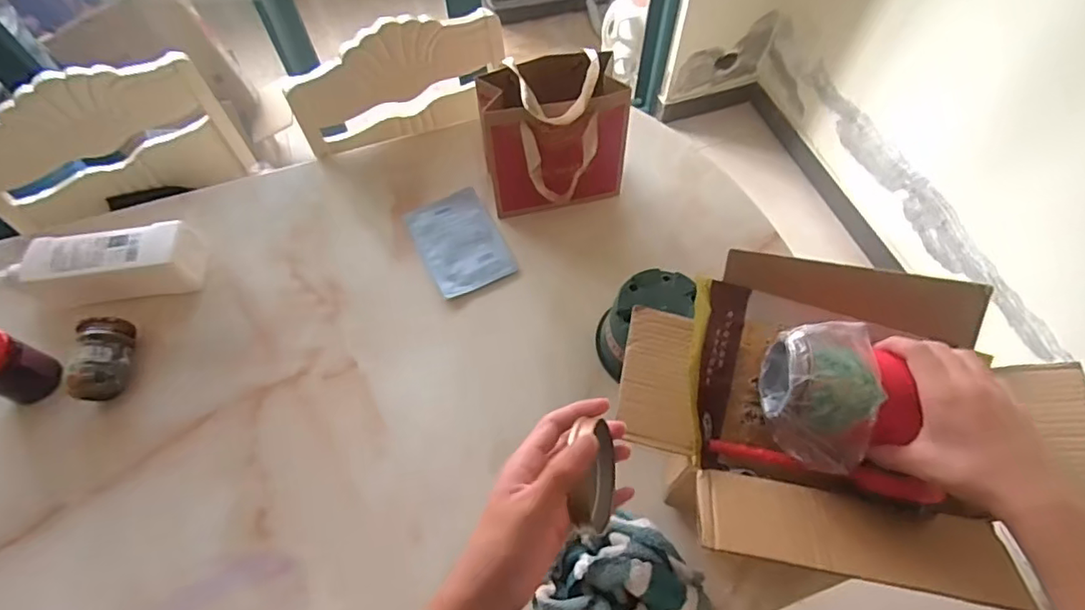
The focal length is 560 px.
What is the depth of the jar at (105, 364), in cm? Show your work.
Endpoints: (100, 317), (100, 401)
True size ≈ 10.9 cm
Size in the image = 401 − 317 = 84 px
Distance = focal length × true size ÷ size in the image = 560 × 10.9 ÷ 84 = 72.7 cm
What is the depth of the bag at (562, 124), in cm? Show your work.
Endpoints: (483, 145), (630, 115)
True size ≈ 21.3 cm
Size in the image = √((630 − 483)² + (145 − 115)²) = 150 px
Distance = focal length × true size ÷ size in the image = 560 × 21.3 ÷ 150 = 79.5 cm
